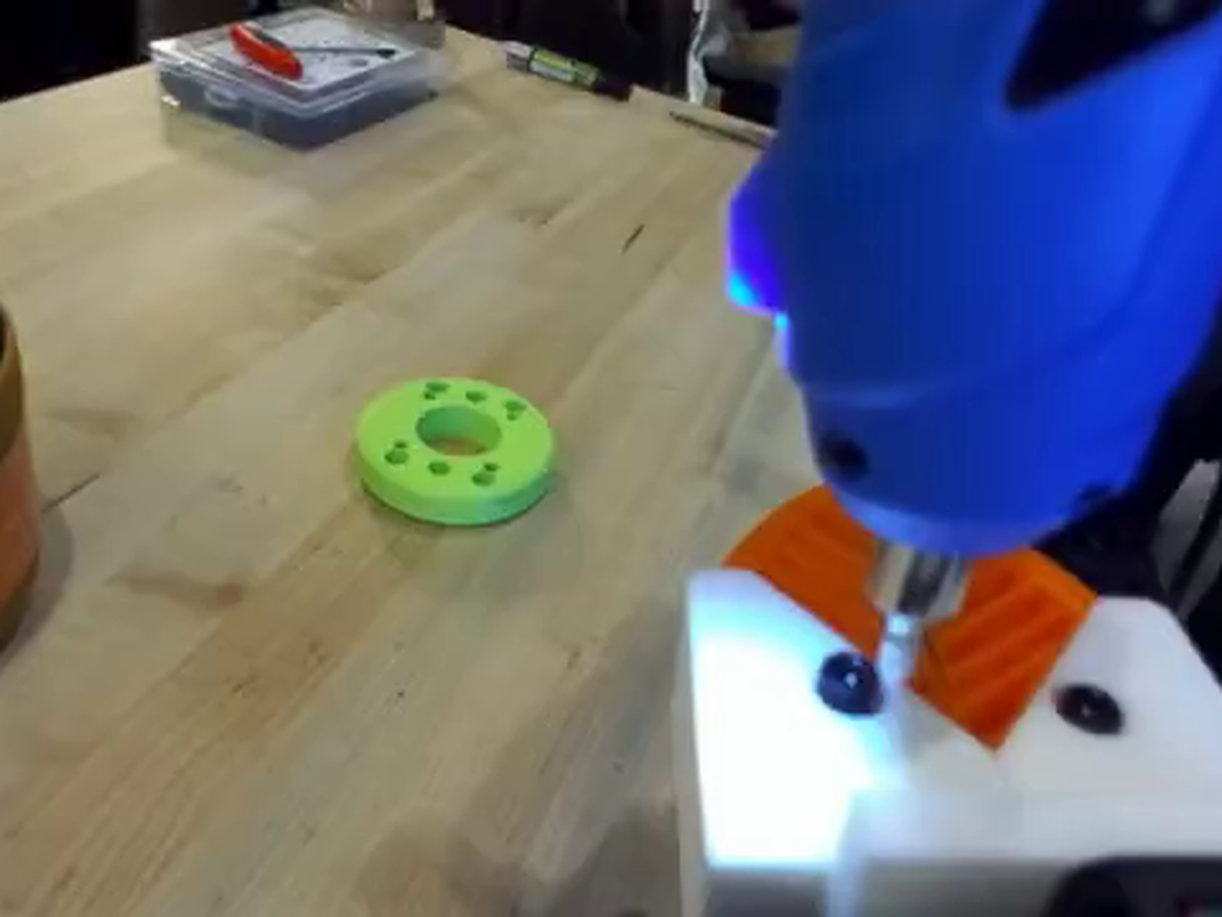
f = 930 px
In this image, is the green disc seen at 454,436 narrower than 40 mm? no
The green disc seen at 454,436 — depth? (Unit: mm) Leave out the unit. 433
